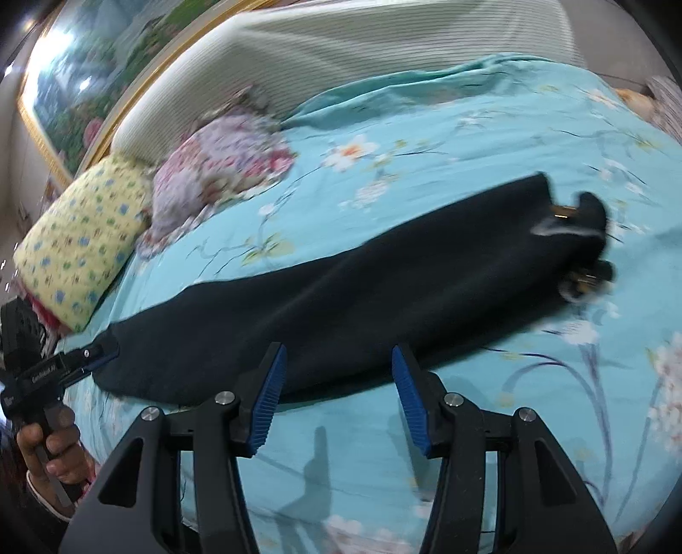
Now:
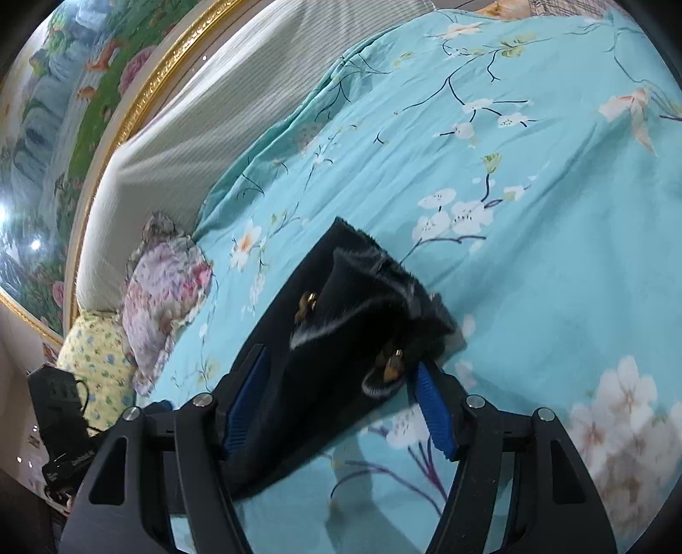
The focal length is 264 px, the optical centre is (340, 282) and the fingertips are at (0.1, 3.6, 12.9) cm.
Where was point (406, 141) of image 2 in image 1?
[561, 154]
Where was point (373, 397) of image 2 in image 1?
[568, 300]
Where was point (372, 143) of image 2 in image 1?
[530, 138]
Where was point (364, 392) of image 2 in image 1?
[561, 296]
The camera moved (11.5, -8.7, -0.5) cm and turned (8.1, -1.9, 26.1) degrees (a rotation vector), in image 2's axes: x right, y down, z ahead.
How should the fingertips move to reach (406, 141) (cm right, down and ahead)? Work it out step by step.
In image 1: (561, 154)
Lens distortion: too large to triangulate
Depth: about 22.1 cm
Right of the camera: about 6.3 cm
Down from the camera: about -13.6 cm
From the fingertips = (right, down, depth) - fingertips = (6.3, -13.6, 22.1) - (0.1, 3.6, 12.9) = (6.2, -17.2, 9.2) cm
Would the fingertips close on that exact spot? no
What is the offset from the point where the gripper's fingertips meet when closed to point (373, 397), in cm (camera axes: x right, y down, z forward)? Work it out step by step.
In image 1: (568, 300)
Lens distortion: too large to triangulate
Depth: about 11.6 cm
Right of the camera: about 1.5 cm
Down from the camera: about 5.4 cm
From the fingertips = (right, down, depth) - fingertips = (1.5, 5.4, 11.6) - (0.1, 3.6, 12.9) = (1.4, 1.8, -1.3) cm
Would the fingertips close on that exact spot? maybe
